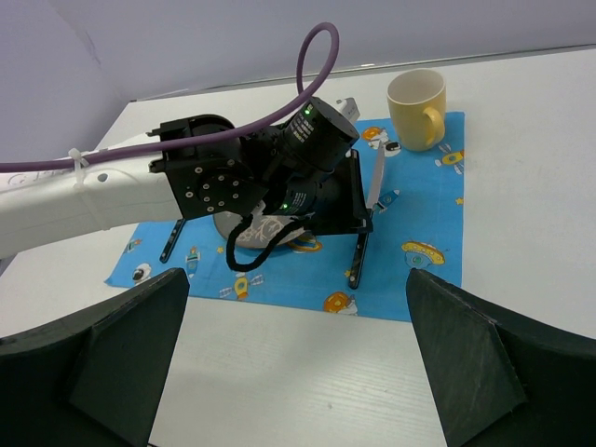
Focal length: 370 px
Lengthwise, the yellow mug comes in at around 5 inches.
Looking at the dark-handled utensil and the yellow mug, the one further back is the dark-handled utensil.
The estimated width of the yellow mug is 3 inches.
